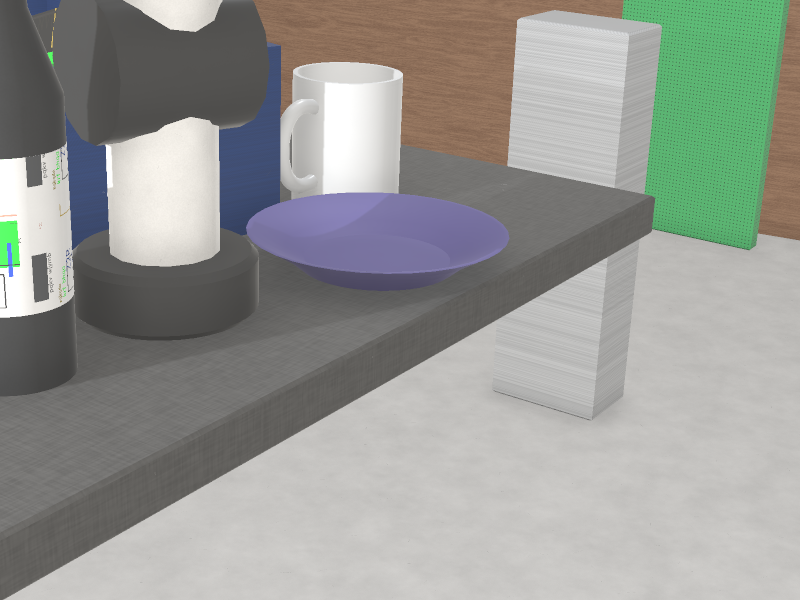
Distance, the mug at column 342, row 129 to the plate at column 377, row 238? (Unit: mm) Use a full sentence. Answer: The actual distance between the mug at column 342, row 129 and the plate at column 377, row 238 is close to 83 mm.
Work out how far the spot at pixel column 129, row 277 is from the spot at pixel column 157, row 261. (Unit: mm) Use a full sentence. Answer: distance from the spot at pixel column 129, row 277 to the spot at pixel column 157, row 261 is roughly 21 mm
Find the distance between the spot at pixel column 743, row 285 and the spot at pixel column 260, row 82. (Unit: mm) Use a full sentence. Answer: The distance separating the spot at pixel column 743, row 285 and the spot at pixel column 260, row 82 is roughly 2433 mm.
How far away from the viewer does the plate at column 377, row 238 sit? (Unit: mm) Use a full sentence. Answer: By my estimate, the plate at column 377, row 238 is 871 mm from the camera.
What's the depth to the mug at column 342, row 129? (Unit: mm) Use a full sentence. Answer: In this image, the depth of the mug at column 342, row 129 is roughly 902 mm.
